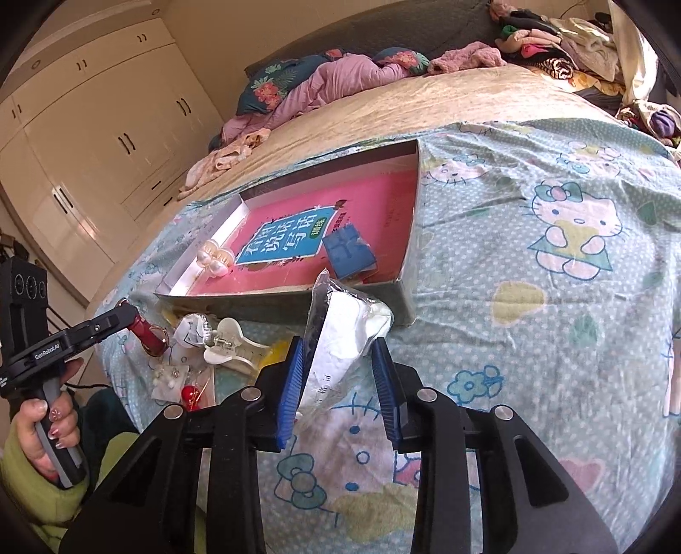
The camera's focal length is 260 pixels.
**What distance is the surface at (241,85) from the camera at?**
About 78.8 inches

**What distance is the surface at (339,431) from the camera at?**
About 5.3 inches

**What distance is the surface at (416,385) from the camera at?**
About 3.3 inches

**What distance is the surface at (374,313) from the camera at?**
About 5.1 inches

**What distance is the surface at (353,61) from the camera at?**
About 42.6 inches

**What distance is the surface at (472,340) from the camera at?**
About 5.2 inches

